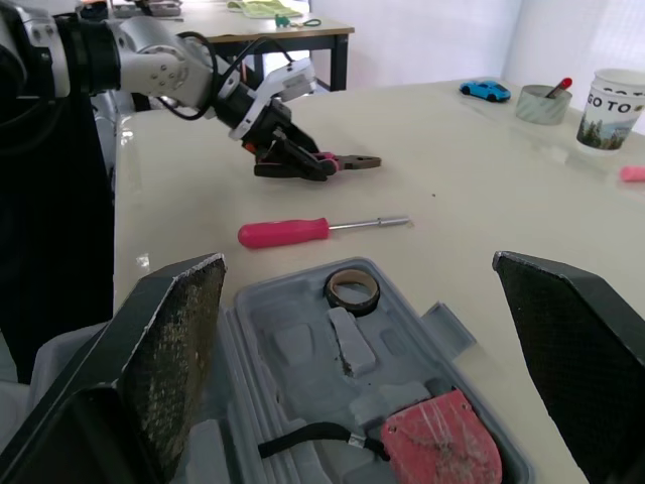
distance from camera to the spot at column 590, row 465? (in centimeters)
6.7 centimeters

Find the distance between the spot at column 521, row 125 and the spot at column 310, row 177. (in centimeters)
42.5 centimeters

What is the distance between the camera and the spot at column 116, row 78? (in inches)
13.5 inches

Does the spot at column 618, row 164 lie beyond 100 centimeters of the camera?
nope

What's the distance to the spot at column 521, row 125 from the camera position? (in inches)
26.3 inches

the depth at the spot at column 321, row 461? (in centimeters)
20.7 centimeters

